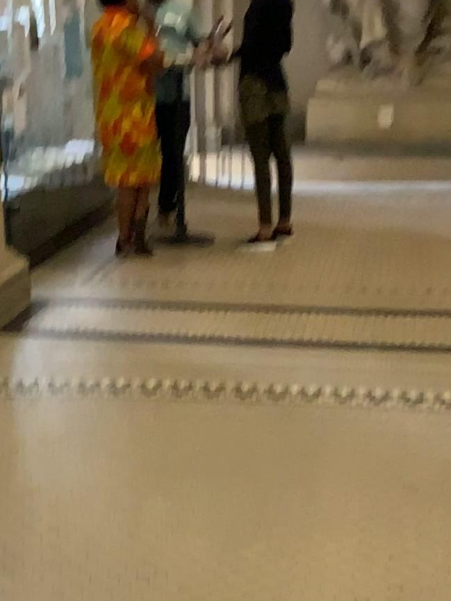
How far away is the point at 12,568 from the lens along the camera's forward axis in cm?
285

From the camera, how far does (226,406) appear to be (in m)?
4.08

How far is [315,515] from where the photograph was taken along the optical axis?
3.19 m

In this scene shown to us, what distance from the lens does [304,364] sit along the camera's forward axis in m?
4.42

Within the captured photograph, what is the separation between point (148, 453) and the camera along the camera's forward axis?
3633mm
